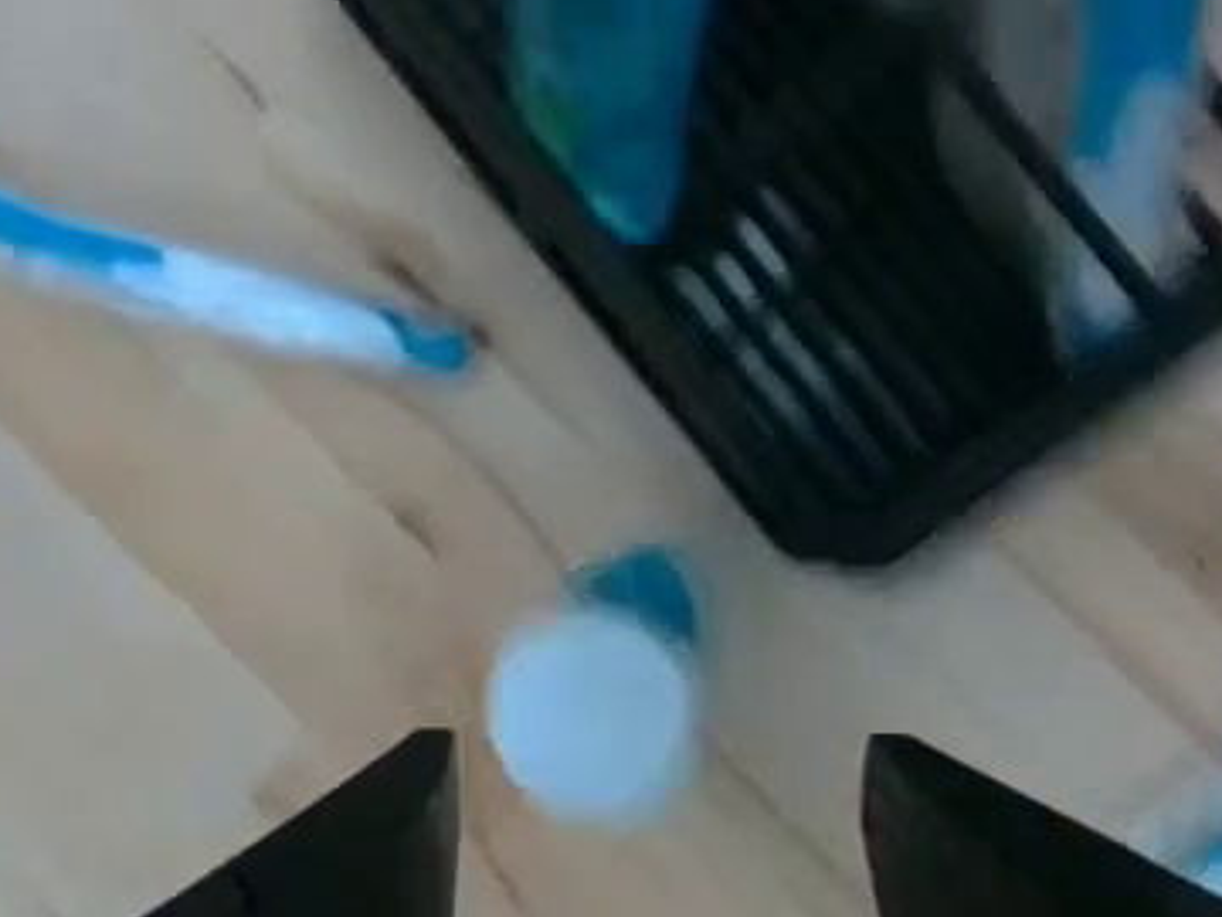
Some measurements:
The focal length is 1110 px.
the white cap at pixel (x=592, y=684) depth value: 0.117 m
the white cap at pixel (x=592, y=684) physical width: 0.022 m
